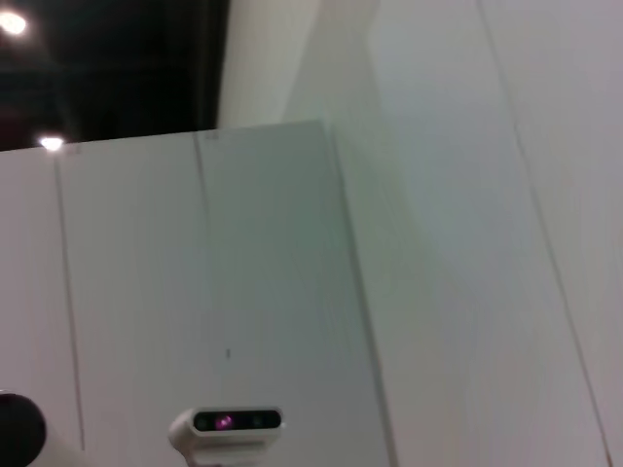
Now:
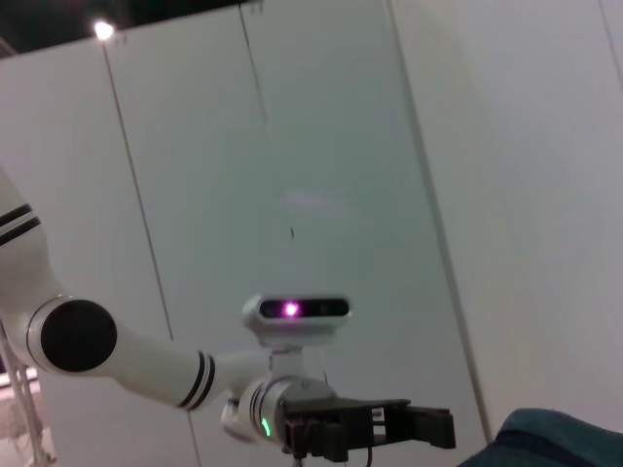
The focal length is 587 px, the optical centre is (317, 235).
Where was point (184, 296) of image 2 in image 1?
[101, 415]
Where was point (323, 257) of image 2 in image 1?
[255, 380]
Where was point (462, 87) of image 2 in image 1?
[399, 222]
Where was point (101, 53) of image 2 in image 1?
[51, 162]
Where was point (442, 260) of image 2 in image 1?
[374, 390]
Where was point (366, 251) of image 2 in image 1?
[299, 376]
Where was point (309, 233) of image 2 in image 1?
[242, 355]
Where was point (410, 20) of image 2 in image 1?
[353, 161]
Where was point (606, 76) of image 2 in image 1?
[528, 220]
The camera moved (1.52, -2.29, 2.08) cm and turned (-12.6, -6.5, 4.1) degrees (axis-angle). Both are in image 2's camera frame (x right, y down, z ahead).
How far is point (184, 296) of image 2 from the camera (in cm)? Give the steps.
Same point in image 1: (101, 415)
Lens distortion: small
With the camera's turn undone = (101, 415) rotated by (12.6, 6.5, -4.1) degrees = (189, 289)
Shift in y = 289 - 296 = -7 px, too small to triangulate
Depth by eye ≈ 162.5 cm
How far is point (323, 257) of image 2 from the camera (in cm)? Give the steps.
Same point in image 1: (255, 380)
Lens distortion: small
With the camera's turn undone = (255, 380) rotated by (12.6, 6.5, -4.1) degrees = (328, 249)
Shift in y = 249 - 257 = -8 px, too small to triangulate
Depth by eye ≈ 162.5 cm
